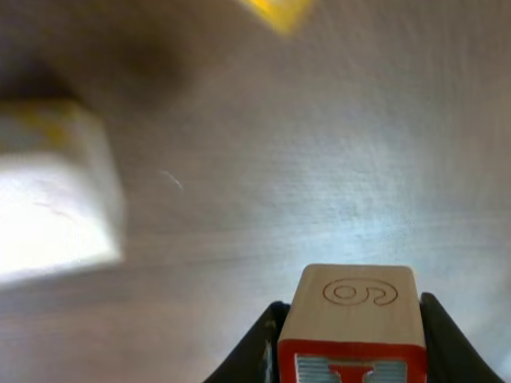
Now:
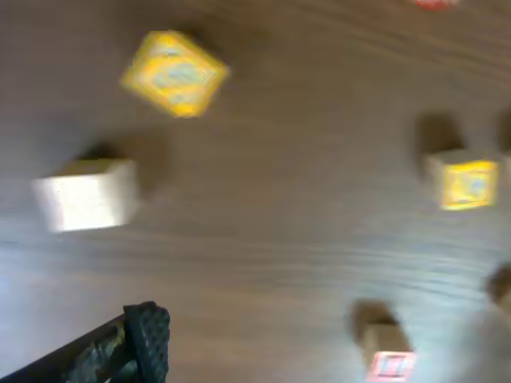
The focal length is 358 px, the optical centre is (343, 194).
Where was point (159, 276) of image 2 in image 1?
[133, 315]
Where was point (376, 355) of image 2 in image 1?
hidden
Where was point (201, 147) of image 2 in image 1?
[204, 97]
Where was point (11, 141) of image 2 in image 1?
out of view
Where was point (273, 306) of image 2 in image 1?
hidden
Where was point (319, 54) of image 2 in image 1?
out of view
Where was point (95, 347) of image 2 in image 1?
on the gripper
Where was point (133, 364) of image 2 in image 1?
on the gripper
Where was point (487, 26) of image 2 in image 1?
out of view
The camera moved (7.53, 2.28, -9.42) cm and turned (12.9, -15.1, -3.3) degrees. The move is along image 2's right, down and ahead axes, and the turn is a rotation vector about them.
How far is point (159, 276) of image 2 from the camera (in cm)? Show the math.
In image 1: (133, 315)
Lens distortion: small
With the camera's turn undone = (133, 315) rotated by (-12.9, 15.1, 3.3) degrees = (223, 383)
Parallax in y = 383 − 276 = 107 px
Pixels from centre = 383 − 194 = 189 px
Depth = (focal length × move down − pixels from centre × move ahead) ÷ parallax = (358 × 2.28 − 189 × (-9.42)) ÷ 107 = (816.24 − (-1780.38)) ÷ 107 = 2596.62 ÷ 107 = 24.3 cm
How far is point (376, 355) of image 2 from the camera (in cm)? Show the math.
In image 1: hidden, so can't triangulate
Estimated depth ≈ 26.9 cm
